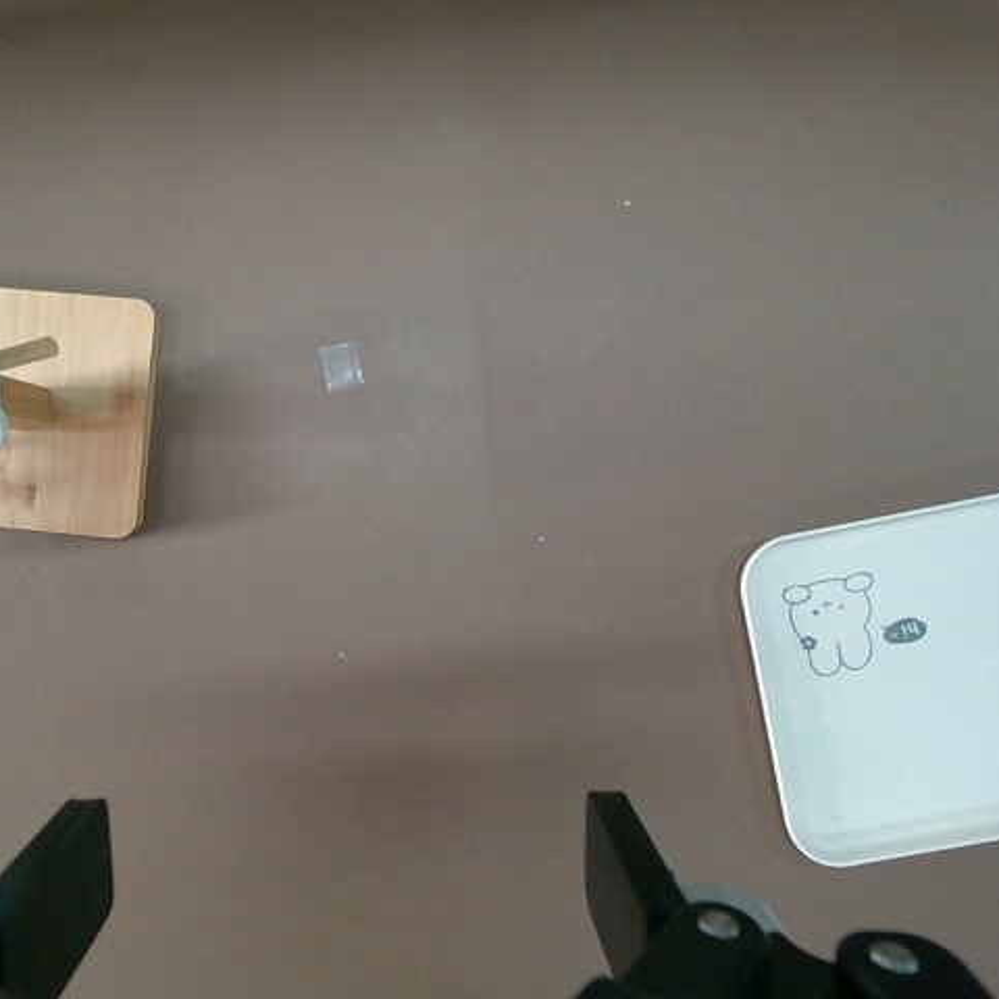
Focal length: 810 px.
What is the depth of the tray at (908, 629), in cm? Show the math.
Actual size ≈ 21.8 cm
Edges: (897, 514), (955, 847)
Size in pixels = sqrt((955 - 897)^2 + (847 - 514)^2) = 338 px
Depth = focal length * actual size / size in pixels = 810 * 21.8 / 338 = 52.2 cm
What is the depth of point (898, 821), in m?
0.519
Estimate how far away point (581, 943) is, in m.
0.533
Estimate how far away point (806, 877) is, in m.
0.525
